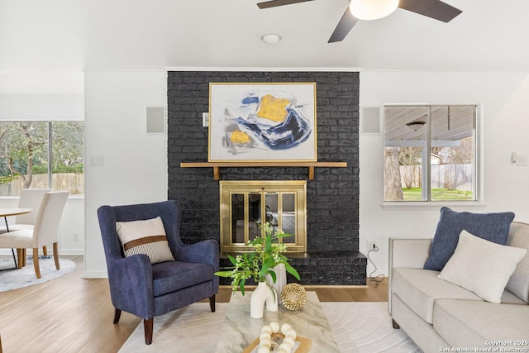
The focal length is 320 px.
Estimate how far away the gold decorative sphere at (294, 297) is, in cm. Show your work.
Opposite edges: (293, 282), (293, 311)
True size: about 16.7 cm
Size in the image = 311 - 282 = 29 px
Distance from the camera = focal length * true size / size in the image = 320 * 16.7 / 29 = 184.3 cm
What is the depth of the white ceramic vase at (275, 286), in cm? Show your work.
Opposite edges: (280, 263), (280, 303)
True size: about 24.6 cm
Size in the image = 303 - 263 = 40 px
Distance from the camera = focal length * true size / size in the image = 320 * 24.6 / 40 = 196.8 cm
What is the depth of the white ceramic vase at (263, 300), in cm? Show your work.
Opposite edges: (261, 281), (261, 318)
True size: about 21.1 cm
Size in the image = 318 - 281 = 37 px
Distance from the camera = focal length * true size / size in the image = 320 * 21.1 / 37 = 182.5 cm
